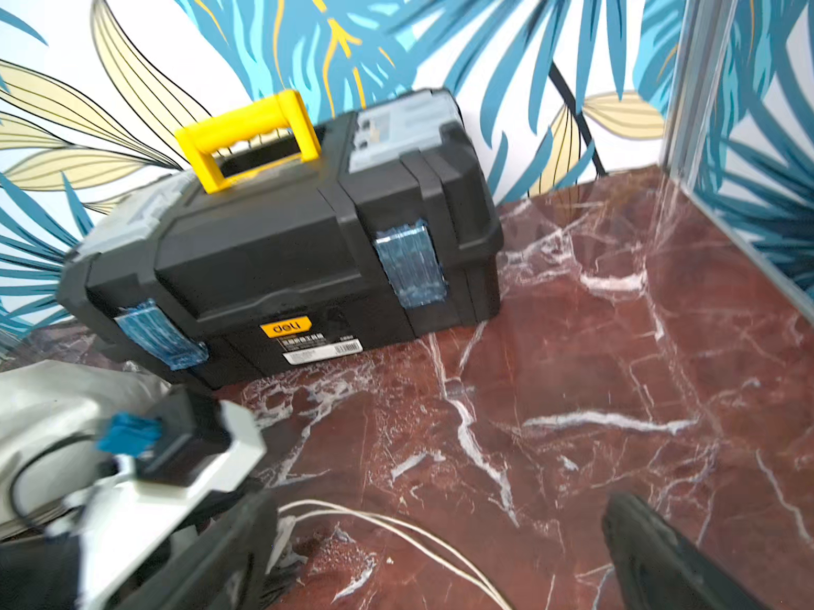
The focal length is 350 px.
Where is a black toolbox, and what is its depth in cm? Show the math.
Position in the image: (228, 286)
Endpoints: (84, 323), (489, 193)
Size in the image = √((489 - 84)² + (323 - 193)²) = 425 px
Real size ≈ 39.2 cm
Distance = focal length × real size / size in the image = 350 × 39.2 / 425 = 32.3 cm
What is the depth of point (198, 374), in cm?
40.2
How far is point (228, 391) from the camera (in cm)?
42.8
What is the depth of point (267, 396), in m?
0.407
